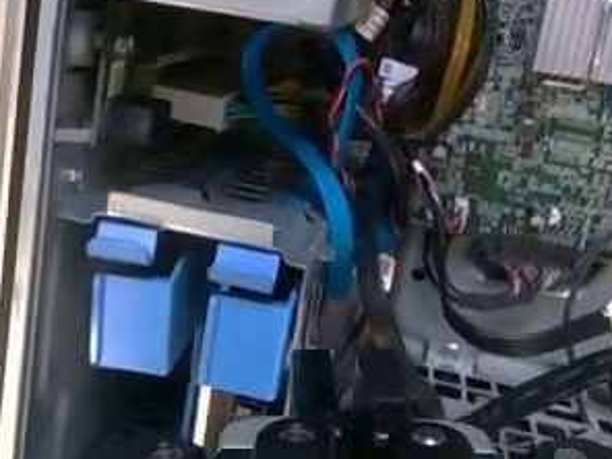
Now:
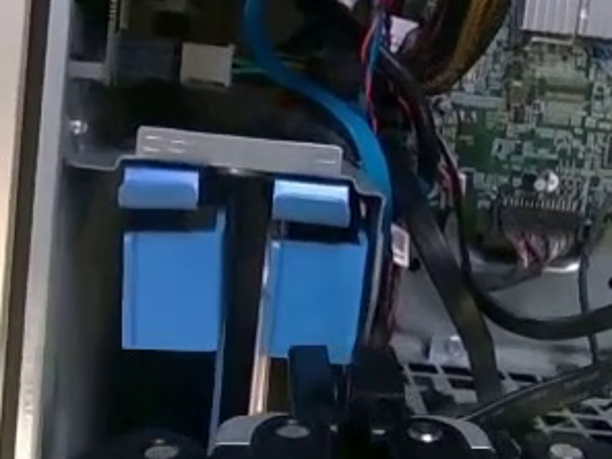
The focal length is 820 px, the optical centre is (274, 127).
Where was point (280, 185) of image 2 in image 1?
[222, 249]
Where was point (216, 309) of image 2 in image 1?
[166, 342]
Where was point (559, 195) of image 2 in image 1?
[559, 229]
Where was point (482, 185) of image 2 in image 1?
[486, 212]
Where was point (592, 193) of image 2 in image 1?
[593, 230]
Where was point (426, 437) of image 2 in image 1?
on the gripper
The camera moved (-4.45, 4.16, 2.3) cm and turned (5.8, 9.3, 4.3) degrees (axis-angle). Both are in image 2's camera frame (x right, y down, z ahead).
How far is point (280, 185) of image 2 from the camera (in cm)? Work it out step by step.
Match in image 1: (222, 249)
Lens distortion: small
With the camera's turn undone = (222, 249) rotated by (-5.8, -9.3, -4.3) degrees = (96, 348)
Disparity in x = 96 - 280 = -184 px
Pixels from centre = 96 - 274 = -178 px
Depth = (focal length * move right - pixels from centre * move ahead) / disparity = (820 * (-4.45) - (-178) * 2.3) / (-184) = (-3649 - (-409.4)) / (-184) = -3239.6 / (-184) = 17.6 cm
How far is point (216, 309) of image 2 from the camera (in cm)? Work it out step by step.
Match in image 1: (166, 342)
Lens distortion: small
With the camera's turn undone = (166, 342) rotated by (-5.8, -9.3, -4.3) degrees = (41, 456)
Disparity in x = 41 - 216 = -175 px
Pixels from centre = 41 - 274 = -233 px
Depth = (focal length * move right - pixels from centre * move ahead) / disparity = (820 * (-4.45) - (-233) * 2.3) / (-175) = (-3649 - (-535.9)) / (-175) = -3113.1 / (-175) = 17.8 cm
